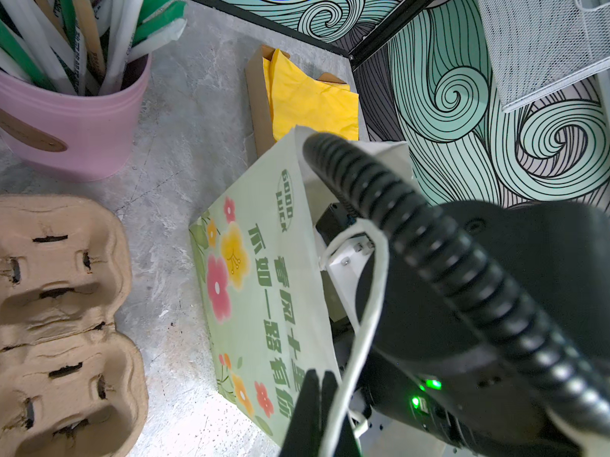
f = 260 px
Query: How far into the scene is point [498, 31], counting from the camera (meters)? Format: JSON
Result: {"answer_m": 0.42}
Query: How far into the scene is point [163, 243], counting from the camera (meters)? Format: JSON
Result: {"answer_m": 0.33}
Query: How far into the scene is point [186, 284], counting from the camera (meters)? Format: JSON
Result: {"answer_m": 0.33}
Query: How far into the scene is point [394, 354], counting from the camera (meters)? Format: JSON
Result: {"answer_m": 0.07}
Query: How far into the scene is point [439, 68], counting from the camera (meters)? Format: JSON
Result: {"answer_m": 0.58}
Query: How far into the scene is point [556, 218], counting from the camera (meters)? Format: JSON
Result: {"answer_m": 0.06}
